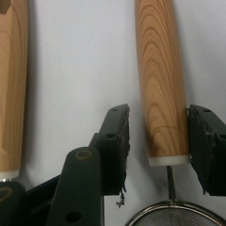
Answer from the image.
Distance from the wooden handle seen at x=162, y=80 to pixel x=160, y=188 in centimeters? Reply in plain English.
Looks like 6 cm.
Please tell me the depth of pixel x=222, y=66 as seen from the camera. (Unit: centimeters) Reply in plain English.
12 cm or so.
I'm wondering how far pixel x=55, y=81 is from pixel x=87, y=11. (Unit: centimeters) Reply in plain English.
About 5 cm.
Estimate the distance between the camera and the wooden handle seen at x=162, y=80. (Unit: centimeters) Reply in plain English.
It's 11 cm away.
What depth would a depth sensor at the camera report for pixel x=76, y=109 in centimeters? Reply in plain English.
Somewhere near 13 cm.
